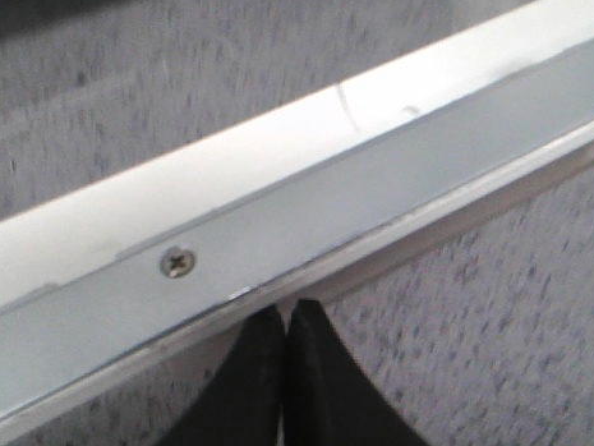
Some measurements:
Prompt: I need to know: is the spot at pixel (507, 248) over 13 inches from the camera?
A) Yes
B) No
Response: B

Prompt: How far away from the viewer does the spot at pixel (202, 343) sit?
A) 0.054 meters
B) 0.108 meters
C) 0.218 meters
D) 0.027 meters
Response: B

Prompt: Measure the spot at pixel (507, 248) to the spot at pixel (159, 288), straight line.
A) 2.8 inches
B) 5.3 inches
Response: B

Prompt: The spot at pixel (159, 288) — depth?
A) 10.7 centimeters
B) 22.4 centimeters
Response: A

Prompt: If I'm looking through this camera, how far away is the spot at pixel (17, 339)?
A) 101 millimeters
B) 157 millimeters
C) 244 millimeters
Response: A

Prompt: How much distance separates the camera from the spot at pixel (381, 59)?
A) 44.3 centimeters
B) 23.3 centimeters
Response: B

